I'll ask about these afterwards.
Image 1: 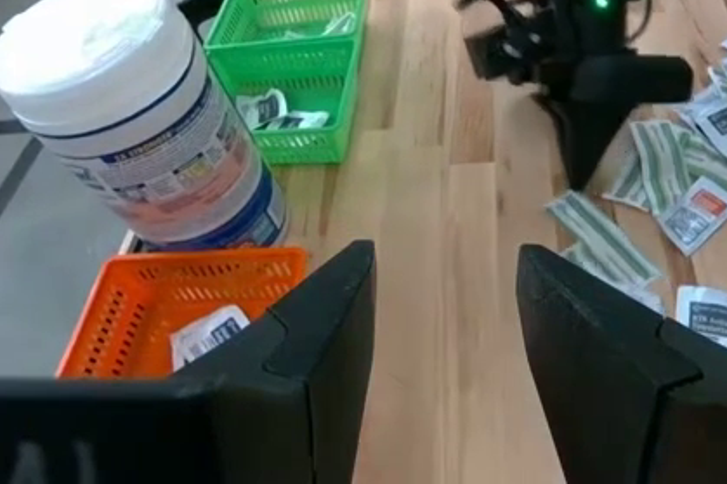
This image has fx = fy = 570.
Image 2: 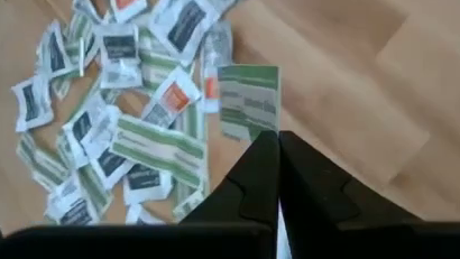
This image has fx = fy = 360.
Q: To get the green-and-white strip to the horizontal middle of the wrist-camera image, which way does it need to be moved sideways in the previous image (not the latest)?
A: Left.
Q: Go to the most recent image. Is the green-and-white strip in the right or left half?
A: Left.
